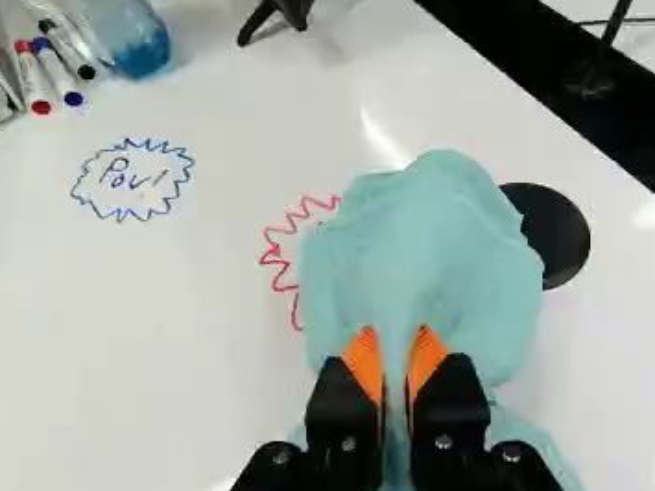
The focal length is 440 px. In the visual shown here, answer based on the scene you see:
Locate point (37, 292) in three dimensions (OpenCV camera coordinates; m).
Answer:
(-0.221, 0.038, 0.372)

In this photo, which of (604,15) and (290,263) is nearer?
(290,263)

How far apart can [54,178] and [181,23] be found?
218mm

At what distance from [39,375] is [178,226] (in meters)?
0.140

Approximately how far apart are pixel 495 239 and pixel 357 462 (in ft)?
0.432

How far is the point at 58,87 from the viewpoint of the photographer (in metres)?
0.479

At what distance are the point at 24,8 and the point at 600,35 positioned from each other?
64.2cm

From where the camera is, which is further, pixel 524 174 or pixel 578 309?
pixel 524 174

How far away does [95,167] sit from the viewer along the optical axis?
43.0 cm

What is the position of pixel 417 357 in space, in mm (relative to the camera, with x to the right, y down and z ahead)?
(32, 40, 153)

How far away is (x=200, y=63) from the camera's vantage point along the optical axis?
47.5 cm

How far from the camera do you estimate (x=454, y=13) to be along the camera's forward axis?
461 millimetres

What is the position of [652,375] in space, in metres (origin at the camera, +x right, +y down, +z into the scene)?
(0.193, 0.078, 0.235)

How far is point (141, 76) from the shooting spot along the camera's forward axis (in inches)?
18.82

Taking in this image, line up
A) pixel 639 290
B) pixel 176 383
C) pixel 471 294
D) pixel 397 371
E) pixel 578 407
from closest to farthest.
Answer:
pixel 397 371 < pixel 471 294 < pixel 578 407 < pixel 639 290 < pixel 176 383

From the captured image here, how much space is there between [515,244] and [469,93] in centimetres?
22.0

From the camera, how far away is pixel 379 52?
0.429 meters

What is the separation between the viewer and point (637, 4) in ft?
1.243

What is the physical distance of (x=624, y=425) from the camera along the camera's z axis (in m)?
0.227

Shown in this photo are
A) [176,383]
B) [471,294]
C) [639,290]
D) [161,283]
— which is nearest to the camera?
[471,294]

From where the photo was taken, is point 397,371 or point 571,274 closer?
point 397,371

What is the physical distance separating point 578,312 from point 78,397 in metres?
0.337

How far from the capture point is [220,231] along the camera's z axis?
362mm
